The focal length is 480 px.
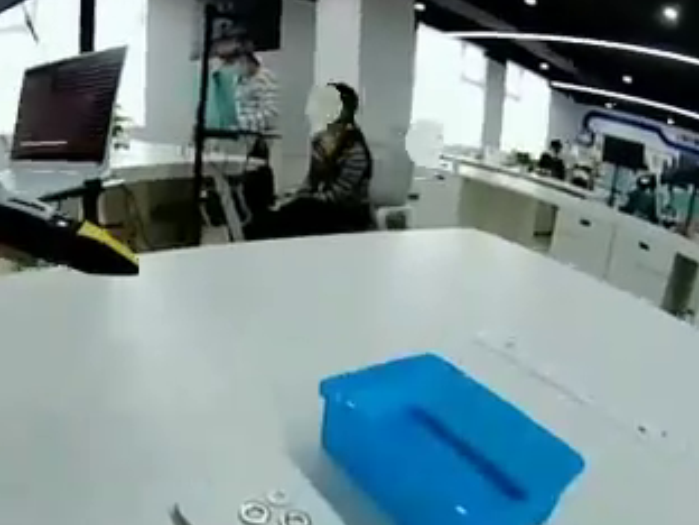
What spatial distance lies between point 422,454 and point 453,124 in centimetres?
577.5

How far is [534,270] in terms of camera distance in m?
0.95

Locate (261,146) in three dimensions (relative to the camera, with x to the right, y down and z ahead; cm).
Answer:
(-46.3, -64.5, 252.9)

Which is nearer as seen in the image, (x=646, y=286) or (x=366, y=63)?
(x=646, y=286)

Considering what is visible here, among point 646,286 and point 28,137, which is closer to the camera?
point 28,137

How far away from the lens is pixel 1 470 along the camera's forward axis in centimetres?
23.4

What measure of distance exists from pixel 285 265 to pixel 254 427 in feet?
1.37

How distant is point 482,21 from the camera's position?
4889 millimetres

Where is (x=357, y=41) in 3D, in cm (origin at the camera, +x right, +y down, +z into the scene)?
(15.9, -205.5, 407.5)

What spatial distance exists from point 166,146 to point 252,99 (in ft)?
4.52

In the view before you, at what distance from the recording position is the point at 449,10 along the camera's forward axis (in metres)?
4.77

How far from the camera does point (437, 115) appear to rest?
5465mm

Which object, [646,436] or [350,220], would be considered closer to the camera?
[646,436]

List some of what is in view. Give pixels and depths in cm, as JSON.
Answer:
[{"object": "empty blue plastic container", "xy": [446, 447], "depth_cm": 35.0}]

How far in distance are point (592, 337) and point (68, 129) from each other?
96.4 cm

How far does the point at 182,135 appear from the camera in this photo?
13.929ft

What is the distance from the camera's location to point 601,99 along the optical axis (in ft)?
20.29

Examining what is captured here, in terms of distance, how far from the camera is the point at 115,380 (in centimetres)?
37.0
